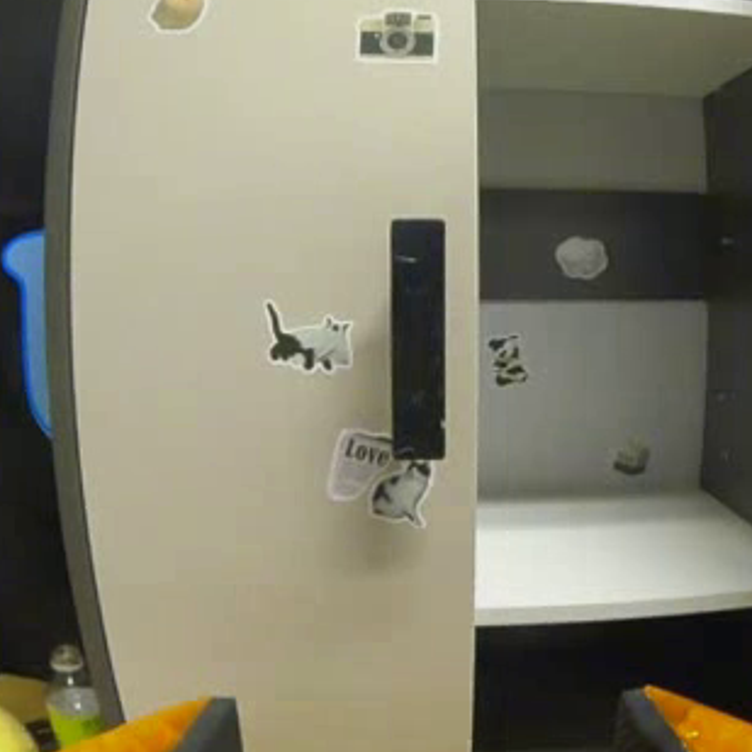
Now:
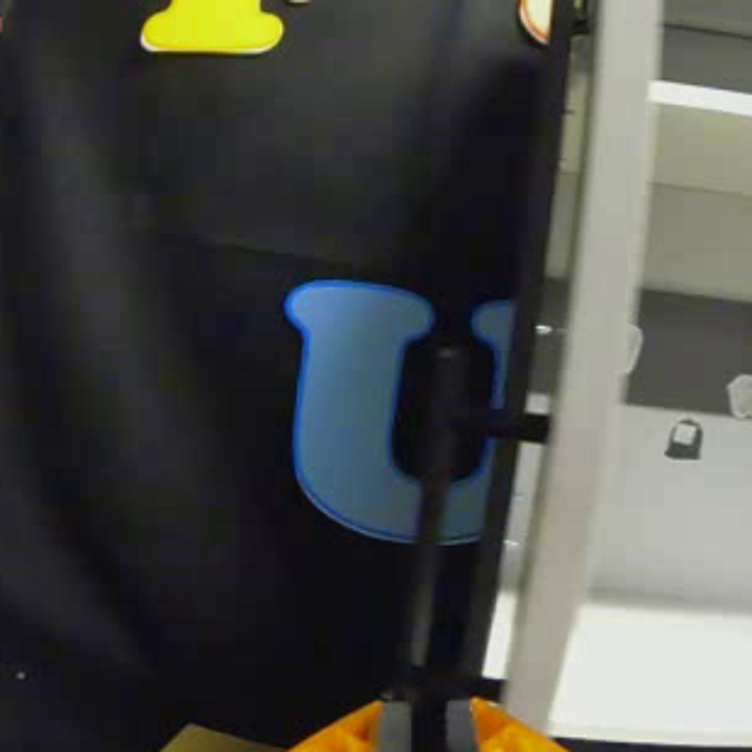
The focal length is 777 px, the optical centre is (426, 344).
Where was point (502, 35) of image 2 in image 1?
out of view
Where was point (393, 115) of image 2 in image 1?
hidden
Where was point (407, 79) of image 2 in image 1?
hidden
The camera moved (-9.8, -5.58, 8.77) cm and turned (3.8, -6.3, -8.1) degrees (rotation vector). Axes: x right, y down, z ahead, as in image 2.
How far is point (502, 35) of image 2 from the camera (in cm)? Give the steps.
Same point in image 1: out of view, so can't triangulate
Estimated depth ≈ 73.9 cm
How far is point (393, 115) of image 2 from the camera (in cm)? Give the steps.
Same point in image 1: hidden, so can't triangulate
Estimated depth ≈ 74.5 cm
